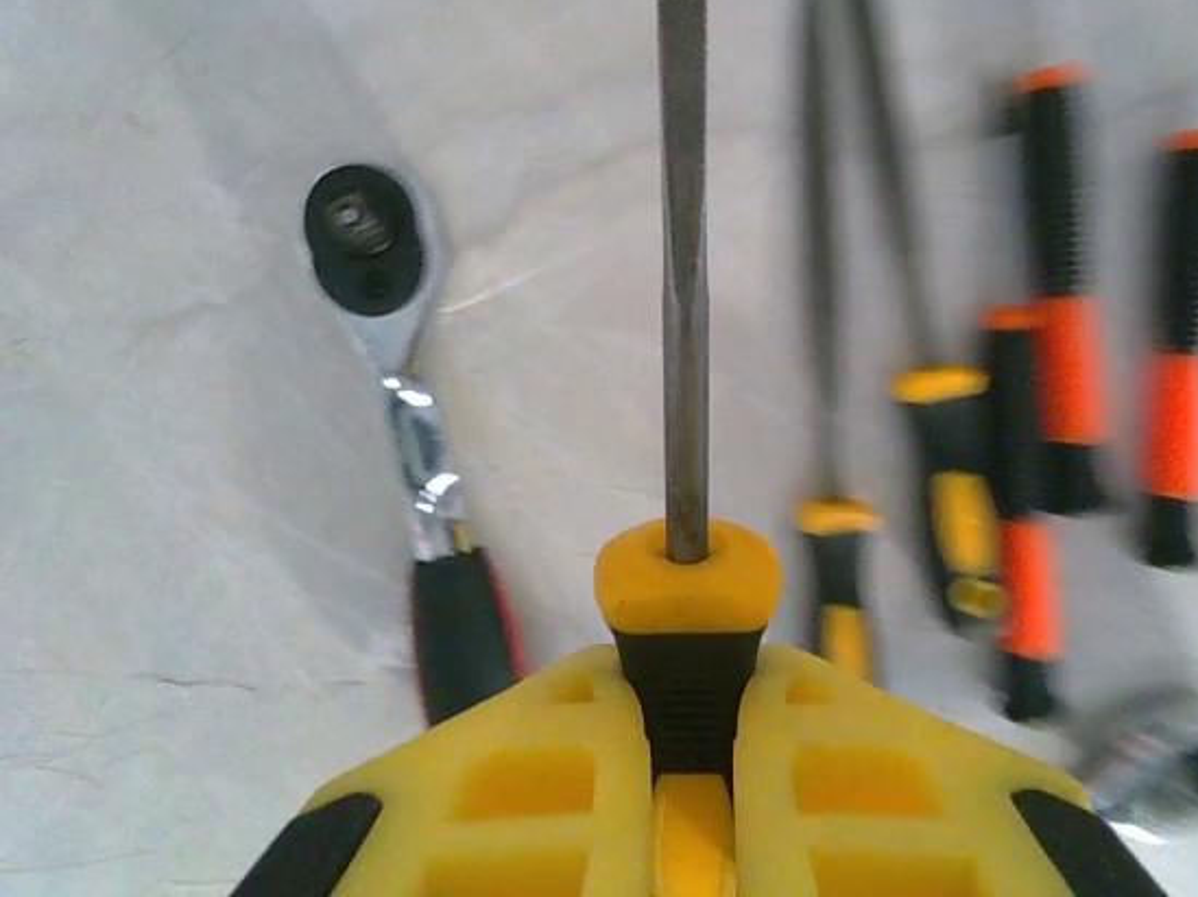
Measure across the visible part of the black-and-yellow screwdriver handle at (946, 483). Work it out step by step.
True span ≈ 5.9 cm
Opposite edges: (938, 367), (958, 630)
Apparent span = √((958 - 938)² + (630 - 367)²) = 264 px
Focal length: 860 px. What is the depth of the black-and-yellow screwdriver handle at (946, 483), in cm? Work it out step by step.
Distance = focal length · true span / apparent span = 860 · 5.9 / 264 = 19.2 cm
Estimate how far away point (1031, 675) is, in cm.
19.3
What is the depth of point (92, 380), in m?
0.180
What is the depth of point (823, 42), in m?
0.176
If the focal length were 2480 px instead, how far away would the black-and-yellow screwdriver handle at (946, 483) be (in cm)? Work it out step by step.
Distance = focal length · true span / apparent span = 2480 · 5.9 / 264 = 55.4 cm
